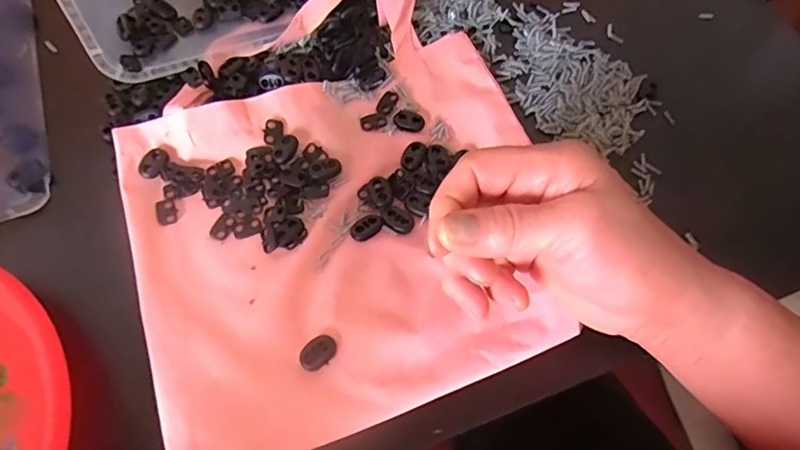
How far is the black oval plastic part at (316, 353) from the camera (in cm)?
30.5
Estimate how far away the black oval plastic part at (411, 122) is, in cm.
38.3
